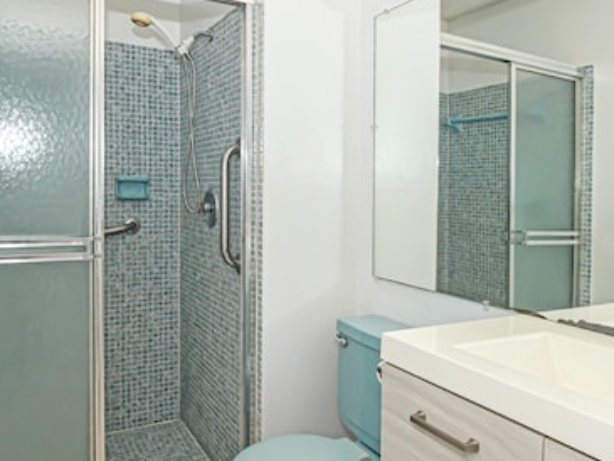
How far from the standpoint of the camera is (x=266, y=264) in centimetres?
187

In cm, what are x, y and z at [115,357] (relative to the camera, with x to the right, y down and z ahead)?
(-101, 66, 256)

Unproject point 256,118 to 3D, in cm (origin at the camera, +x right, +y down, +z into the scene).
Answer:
(-20, -43, 188)

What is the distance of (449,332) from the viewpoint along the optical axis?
48.8 inches

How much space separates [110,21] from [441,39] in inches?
68.3

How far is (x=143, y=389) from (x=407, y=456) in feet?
6.31

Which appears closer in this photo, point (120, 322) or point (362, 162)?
point (362, 162)

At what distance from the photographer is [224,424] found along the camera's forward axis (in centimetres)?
212

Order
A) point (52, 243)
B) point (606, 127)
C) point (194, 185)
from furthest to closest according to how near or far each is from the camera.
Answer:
point (194, 185)
point (52, 243)
point (606, 127)

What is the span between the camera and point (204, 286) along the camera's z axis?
238cm

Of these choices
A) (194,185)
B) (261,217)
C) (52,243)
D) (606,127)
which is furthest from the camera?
(194,185)

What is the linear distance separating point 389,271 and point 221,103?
40.0 inches

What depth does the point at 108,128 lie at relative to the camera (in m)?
2.50

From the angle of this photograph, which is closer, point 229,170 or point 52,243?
point 52,243

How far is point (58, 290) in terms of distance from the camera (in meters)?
1.60

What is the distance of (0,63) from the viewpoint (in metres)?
1.46

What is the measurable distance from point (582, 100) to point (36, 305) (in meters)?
1.72

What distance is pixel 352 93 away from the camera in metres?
2.03

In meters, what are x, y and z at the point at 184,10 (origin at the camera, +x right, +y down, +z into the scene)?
(-0.67, -1.19, 2.62)

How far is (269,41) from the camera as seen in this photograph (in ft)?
5.99

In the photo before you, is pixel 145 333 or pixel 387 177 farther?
pixel 145 333

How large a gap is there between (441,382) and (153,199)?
2029mm

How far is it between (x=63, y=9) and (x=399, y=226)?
4.54 ft
